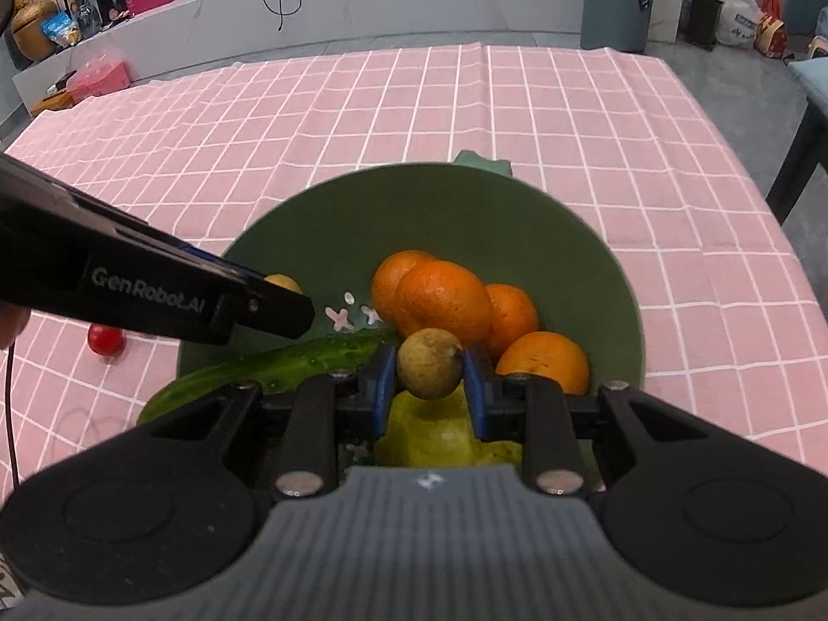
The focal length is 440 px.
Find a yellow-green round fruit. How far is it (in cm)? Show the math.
Pixel: (429, 354)
Edge pixels: (429, 328), (429, 399)
Apparent size = 399 - 328 = 71 px
True size ~ 2.3 cm
Distance from the camera = focal length * true size / apparent size = 440 * 2.3 / 71 = 14.3 cm
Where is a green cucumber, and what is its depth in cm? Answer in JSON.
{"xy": [277, 370], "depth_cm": 15.0}
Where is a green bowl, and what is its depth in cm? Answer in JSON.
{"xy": [326, 237], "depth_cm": 24.1}
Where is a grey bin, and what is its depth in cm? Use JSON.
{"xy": [616, 13], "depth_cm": 122.5}
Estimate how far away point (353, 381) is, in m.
0.099
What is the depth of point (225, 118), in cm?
45.5
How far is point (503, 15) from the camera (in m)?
1.488
